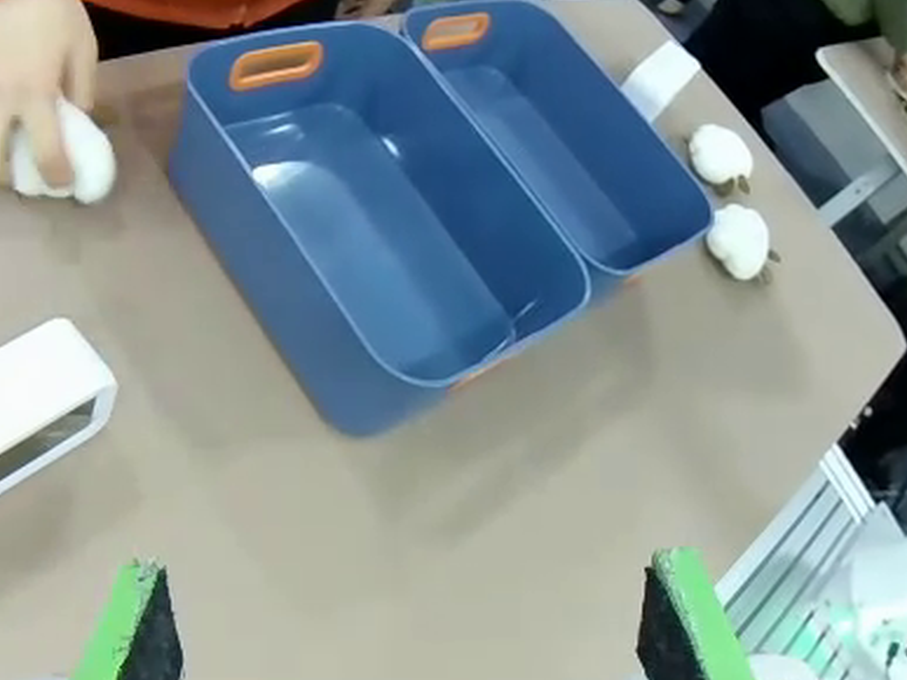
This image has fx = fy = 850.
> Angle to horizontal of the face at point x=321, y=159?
3°.
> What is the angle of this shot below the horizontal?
48°.
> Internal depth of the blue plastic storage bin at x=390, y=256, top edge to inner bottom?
86 mm.
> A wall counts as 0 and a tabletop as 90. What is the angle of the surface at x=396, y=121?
4°.
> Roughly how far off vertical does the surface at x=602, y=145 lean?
3°.
